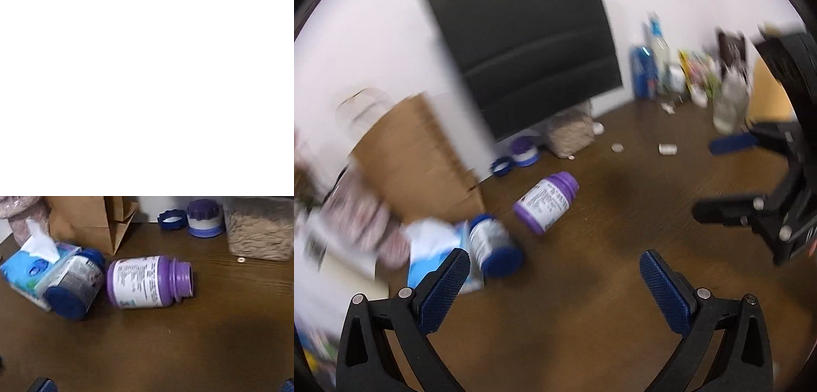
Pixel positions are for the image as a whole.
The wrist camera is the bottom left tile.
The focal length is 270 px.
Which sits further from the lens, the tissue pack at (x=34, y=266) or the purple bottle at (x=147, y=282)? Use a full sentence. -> Between the purple bottle at (x=147, y=282) and the tissue pack at (x=34, y=266), the object deeper in the scene is the tissue pack.
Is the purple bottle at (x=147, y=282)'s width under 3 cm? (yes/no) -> no
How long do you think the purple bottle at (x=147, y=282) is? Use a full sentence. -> Lengthwise, the purple bottle at (x=147, y=282) comes in at around 10 cm.
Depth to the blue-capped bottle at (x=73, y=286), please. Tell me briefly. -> The depth of the blue-capped bottle at (x=73, y=286) is 32 cm.
